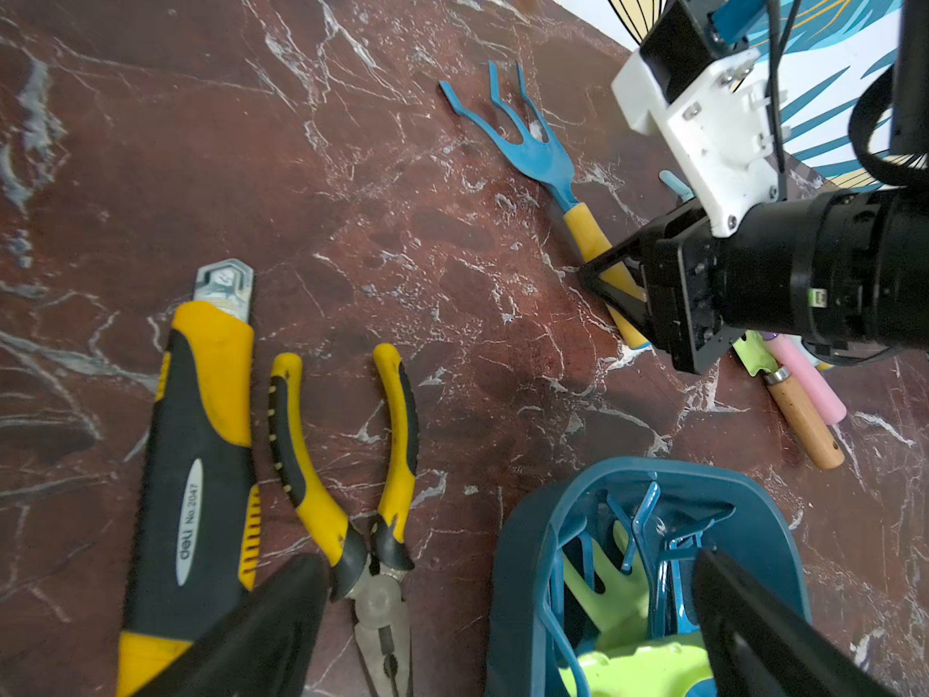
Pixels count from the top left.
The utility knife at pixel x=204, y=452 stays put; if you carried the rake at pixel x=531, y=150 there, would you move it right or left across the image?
left
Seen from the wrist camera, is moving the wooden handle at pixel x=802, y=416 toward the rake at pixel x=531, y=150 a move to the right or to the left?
left
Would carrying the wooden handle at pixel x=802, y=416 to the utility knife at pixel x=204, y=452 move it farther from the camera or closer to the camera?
closer
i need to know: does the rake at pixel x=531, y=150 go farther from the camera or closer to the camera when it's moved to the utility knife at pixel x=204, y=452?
closer
